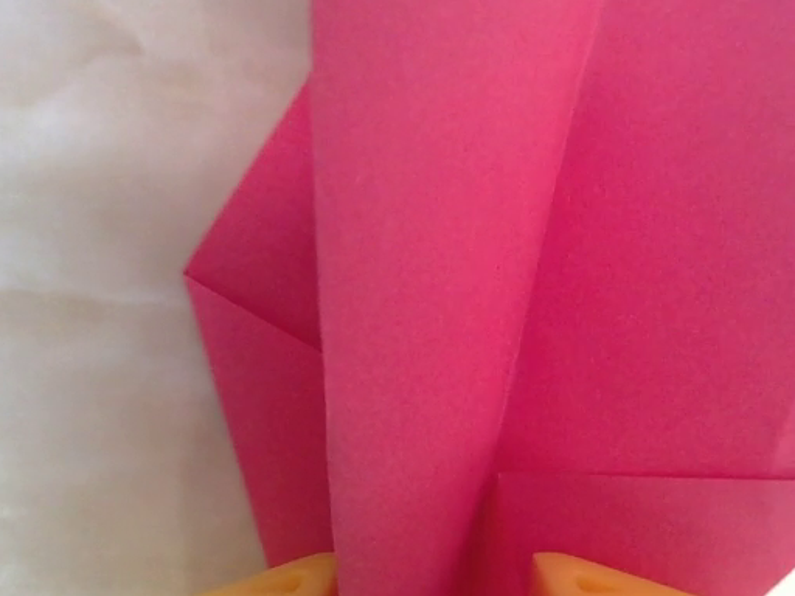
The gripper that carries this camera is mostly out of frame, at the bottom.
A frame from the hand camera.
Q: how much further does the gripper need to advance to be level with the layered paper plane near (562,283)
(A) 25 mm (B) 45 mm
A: (A)
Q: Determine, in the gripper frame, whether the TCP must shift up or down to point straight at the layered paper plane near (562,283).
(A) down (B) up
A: (B)
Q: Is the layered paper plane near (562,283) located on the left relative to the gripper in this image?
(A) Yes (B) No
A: (B)
